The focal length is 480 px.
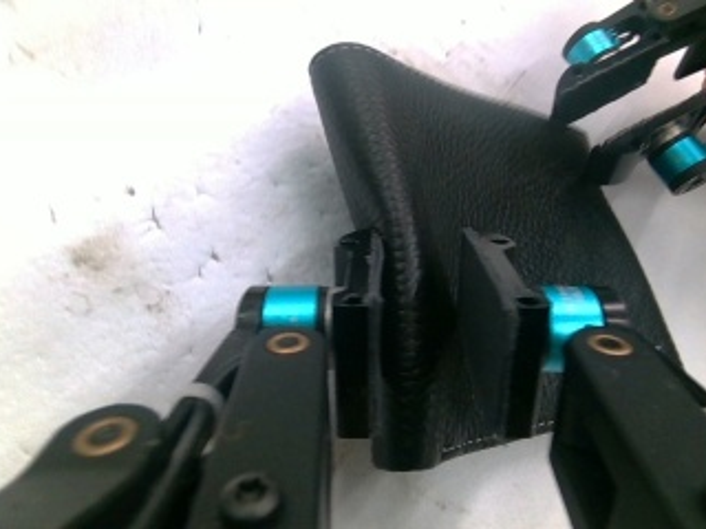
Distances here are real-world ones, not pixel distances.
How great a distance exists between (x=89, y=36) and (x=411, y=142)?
3.68 inches

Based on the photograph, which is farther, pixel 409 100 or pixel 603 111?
pixel 603 111

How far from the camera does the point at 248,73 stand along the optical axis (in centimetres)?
14.7

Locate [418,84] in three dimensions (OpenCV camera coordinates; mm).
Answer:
(18, -50, 132)

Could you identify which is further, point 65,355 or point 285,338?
point 65,355

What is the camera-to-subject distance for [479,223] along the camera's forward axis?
12.4 cm

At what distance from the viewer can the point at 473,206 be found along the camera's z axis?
0.412 ft

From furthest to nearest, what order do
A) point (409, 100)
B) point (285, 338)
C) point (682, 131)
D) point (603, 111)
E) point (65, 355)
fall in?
1. point (603, 111)
2. point (682, 131)
3. point (409, 100)
4. point (65, 355)
5. point (285, 338)

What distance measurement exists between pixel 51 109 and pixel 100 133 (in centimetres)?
1.2

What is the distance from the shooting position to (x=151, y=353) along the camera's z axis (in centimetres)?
10.4

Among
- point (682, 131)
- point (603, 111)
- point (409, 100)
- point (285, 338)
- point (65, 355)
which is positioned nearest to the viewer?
point (285, 338)

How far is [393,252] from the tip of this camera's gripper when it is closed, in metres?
0.02

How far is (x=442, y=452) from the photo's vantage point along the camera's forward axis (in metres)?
0.09

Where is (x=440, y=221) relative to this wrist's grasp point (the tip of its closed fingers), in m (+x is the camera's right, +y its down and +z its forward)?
(0.005, -0.018, 0.000)

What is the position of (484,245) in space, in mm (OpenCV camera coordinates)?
(26, -4, 94)

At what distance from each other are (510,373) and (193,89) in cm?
11.5

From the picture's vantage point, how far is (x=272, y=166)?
0.443 feet

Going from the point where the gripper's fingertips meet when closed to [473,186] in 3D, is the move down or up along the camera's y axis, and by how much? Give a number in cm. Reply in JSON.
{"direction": "up", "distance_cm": 2.9}

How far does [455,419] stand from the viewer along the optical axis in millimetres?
94

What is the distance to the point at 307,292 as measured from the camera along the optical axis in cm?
8.5

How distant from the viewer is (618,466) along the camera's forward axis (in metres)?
0.05

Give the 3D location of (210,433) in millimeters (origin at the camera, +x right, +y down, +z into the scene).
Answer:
(-19, 23, 66)

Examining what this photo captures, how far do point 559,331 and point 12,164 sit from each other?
0.397 ft

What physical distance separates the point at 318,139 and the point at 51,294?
0.264 feet

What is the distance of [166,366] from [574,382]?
8.0cm

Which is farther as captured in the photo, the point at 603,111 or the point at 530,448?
the point at 603,111

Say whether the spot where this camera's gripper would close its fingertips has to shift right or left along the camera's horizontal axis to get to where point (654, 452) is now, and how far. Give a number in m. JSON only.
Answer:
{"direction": "right", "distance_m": 0.017}
